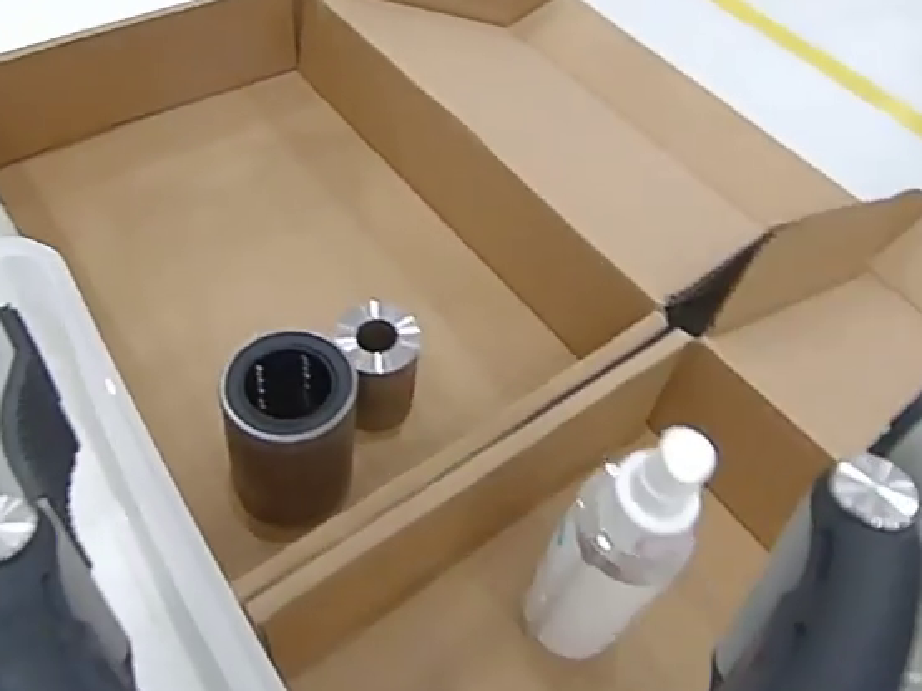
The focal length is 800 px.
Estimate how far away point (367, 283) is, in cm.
42.3
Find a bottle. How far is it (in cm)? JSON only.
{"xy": [625, 535], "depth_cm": 23.7}
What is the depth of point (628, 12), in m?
1.886
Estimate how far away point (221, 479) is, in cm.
34.3
